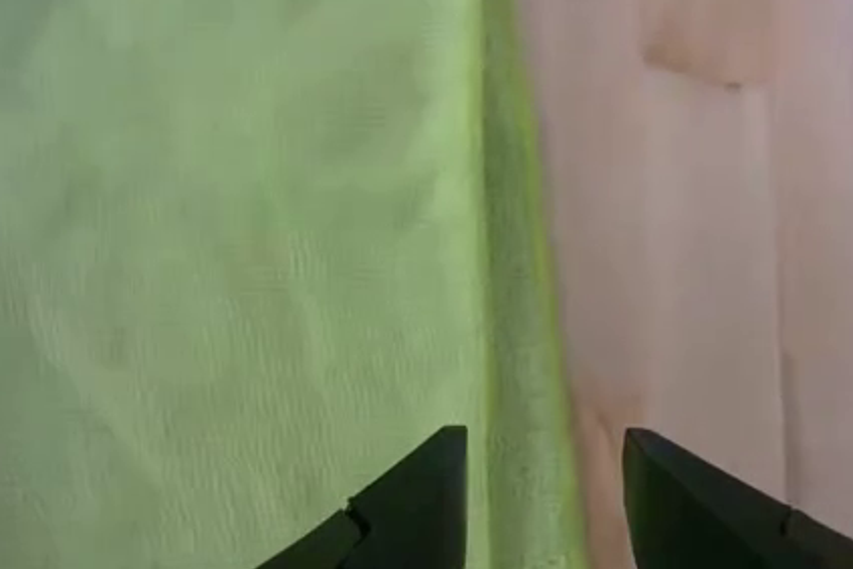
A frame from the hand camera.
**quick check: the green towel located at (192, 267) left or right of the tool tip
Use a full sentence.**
Relative to my fingers, the green towel is on my left.

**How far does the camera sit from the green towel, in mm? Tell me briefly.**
The green towel appears at a camera distance of 143mm.

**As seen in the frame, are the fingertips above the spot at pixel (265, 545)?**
Yes.

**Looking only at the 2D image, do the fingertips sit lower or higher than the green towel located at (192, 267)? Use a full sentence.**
The fingertips are lower in the 2D image.

